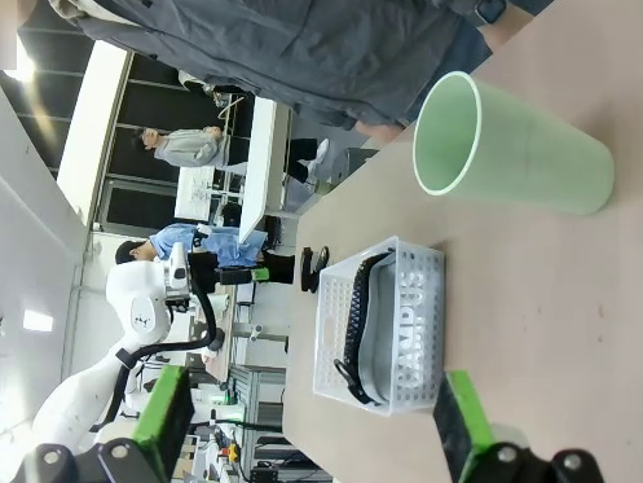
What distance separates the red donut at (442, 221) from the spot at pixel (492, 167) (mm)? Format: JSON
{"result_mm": null}
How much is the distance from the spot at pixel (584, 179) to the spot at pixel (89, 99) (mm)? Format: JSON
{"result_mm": 5359}
